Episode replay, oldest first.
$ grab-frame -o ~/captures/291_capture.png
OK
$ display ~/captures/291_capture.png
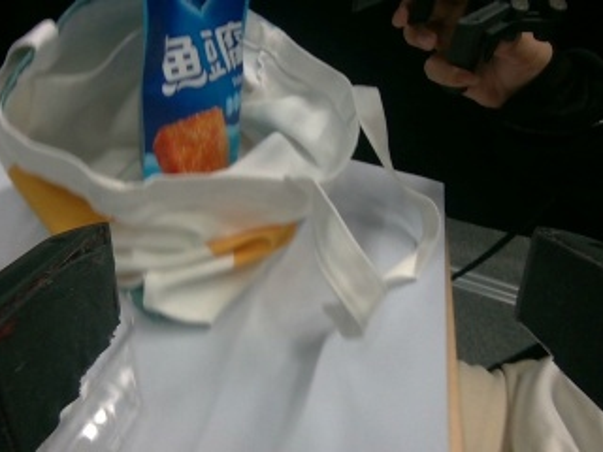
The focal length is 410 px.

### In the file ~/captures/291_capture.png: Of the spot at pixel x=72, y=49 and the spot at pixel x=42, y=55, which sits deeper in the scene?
I'd go with the spot at pixel x=72, y=49.

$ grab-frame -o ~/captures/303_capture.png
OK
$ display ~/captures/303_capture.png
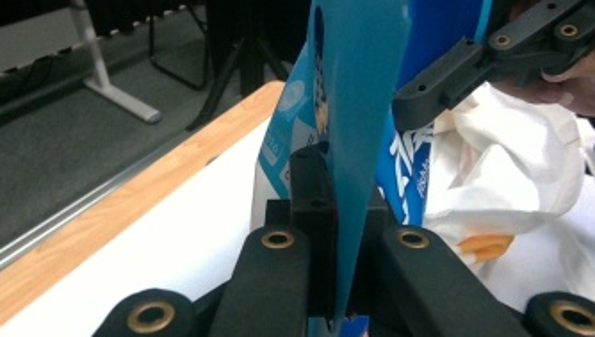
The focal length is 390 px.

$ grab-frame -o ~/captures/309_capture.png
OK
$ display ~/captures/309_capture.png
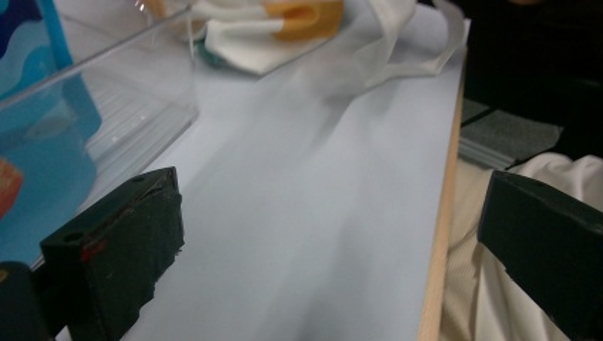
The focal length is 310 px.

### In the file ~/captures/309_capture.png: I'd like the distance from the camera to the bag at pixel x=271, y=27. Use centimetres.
Roughly 25.7 cm.

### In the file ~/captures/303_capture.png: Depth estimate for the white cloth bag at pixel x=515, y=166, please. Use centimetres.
Estimated at 47.1 cm.

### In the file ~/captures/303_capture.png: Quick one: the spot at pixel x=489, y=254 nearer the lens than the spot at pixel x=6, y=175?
Yes.

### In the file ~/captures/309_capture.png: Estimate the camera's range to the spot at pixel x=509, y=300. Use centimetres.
Approximately 20.5 cm.

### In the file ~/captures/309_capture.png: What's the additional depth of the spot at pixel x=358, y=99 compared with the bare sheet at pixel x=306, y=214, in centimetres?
Something like 8.4 cm.

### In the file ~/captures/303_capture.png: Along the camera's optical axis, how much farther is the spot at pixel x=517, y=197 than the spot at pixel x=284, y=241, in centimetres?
It's 34.1 cm farther away.

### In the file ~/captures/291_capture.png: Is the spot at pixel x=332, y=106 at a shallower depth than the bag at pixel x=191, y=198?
No.

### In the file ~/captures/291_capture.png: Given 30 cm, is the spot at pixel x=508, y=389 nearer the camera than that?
No.

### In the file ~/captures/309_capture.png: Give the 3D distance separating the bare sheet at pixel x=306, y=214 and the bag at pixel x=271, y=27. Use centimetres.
I'd say 16.4 cm.

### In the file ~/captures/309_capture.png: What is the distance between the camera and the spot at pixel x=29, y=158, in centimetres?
Looks like 12.3 cm.

